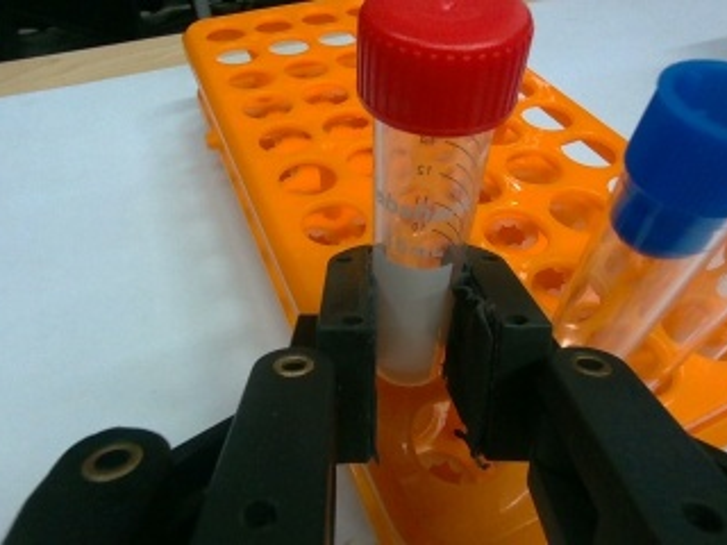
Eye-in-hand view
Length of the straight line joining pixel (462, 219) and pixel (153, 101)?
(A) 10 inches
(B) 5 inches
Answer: (A)
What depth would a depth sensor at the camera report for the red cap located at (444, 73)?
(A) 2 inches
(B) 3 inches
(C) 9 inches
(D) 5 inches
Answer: (A)
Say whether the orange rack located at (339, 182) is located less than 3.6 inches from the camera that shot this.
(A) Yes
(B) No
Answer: (B)
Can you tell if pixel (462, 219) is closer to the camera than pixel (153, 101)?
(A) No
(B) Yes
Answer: (B)
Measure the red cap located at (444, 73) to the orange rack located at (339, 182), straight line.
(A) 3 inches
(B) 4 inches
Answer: (B)
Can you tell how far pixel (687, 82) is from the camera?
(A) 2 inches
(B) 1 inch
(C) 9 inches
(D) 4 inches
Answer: (A)
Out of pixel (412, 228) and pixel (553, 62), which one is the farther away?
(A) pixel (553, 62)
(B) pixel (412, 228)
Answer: (A)
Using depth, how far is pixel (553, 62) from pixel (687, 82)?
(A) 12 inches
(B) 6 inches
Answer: (A)
